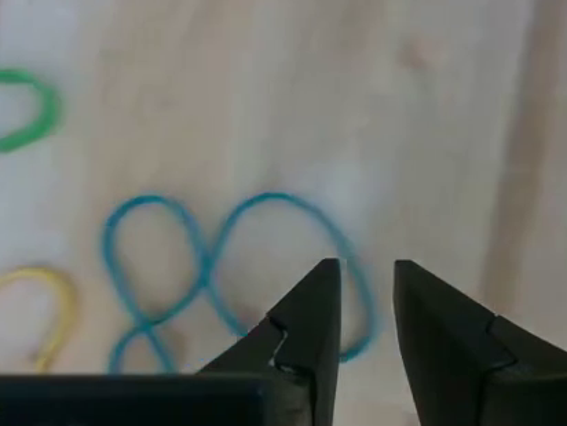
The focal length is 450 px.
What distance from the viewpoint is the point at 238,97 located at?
0.487 feet

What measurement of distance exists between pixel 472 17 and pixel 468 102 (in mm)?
27

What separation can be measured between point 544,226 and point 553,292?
2.0 cm

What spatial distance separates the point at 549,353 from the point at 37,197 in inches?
6.27

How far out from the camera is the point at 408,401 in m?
0.135

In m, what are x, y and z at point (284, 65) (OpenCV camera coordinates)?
(0.001, -0.048, 0.146)

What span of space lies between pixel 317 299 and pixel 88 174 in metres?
0.109

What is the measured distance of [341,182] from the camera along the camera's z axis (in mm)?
141

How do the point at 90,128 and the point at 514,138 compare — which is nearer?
the point at 514,138

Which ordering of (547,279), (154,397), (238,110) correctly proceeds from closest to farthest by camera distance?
(154,397) < (547,279) < (238,110)

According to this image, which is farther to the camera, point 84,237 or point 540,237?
point 84,237

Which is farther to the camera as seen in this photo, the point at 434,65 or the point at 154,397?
the point at 434,65

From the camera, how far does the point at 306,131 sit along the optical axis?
144 millimetres

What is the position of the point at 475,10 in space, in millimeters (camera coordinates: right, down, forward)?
(60, -64, 134)

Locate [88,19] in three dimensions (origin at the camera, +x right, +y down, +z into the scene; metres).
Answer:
(-0.066, -0.066, 0.160)

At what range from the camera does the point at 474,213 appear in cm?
13.3

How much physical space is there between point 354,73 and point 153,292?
0.316 ft

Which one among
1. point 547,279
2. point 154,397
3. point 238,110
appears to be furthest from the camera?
point 238,110

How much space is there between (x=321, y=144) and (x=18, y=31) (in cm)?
11.4

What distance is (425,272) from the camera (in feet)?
0.314

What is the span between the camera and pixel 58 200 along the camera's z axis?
0.524 feet

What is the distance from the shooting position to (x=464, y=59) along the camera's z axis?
0.441 ft

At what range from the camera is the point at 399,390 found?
135 mm
